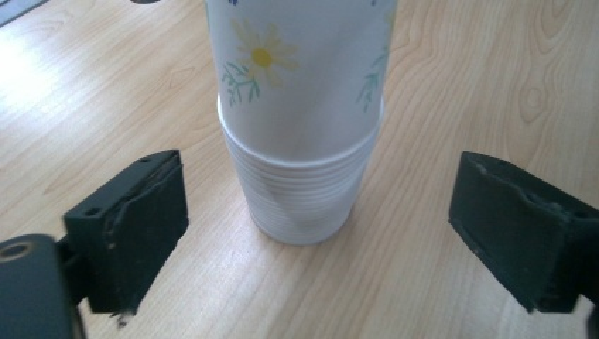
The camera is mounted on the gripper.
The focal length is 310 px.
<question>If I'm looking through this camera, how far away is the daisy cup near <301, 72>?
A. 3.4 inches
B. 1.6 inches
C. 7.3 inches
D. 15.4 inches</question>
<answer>A.</answer>
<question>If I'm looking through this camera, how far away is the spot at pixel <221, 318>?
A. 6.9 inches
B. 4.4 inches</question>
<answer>A.</answer>
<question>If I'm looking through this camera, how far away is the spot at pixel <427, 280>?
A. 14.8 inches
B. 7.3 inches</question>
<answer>B.</answer>
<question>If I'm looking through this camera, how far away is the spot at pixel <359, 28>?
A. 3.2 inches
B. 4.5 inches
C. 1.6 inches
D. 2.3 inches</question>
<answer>A.</answer>
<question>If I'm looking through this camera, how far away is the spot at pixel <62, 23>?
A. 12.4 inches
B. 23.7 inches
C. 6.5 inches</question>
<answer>A.</answer>
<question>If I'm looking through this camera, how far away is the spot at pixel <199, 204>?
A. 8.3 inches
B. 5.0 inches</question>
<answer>A.</answer>
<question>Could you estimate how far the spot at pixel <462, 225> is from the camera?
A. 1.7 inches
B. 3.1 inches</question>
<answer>B.</answer>
